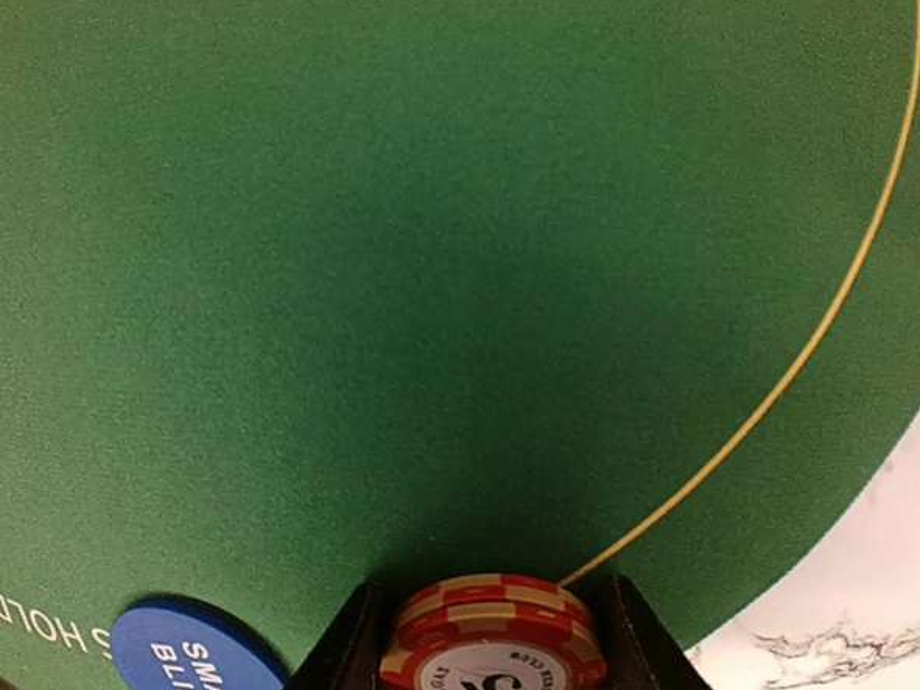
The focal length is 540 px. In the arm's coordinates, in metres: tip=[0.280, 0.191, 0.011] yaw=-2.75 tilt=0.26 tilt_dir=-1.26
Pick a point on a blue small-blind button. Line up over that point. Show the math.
Blue small-blind button: at (195, 653)
Going straight down, the gripper lands at: (491, 609)
Gap right in the picture: about -0.065 m
Gap up in the picture: about -0.015 m
Picture right, in the arm's axes = (cos(yaw), sin(yaw)) = (cos(-2.75), sin(-2.75)) = (-0.924, -0.382)
Picture up, in the arm's axes = (-sin(yaw), cos(yaw)) = (0.382, -0.924)
Move = gap right * picture right + gap up * picture up = -0.065 * (-0.924, -0.382) + (-0.015) * (0.382, -0.924) = (0.054, 0.039) m
Target = tip + move = (0.280, 0.191) + (0.054, 0.039) = (0.334, 0.230) m
Length of the move = sqrt(0.054^2 + 0.039^2) = 0.067 m
Lined up before the move (within 0.02 m)? 0.067 >= 0.02, so no
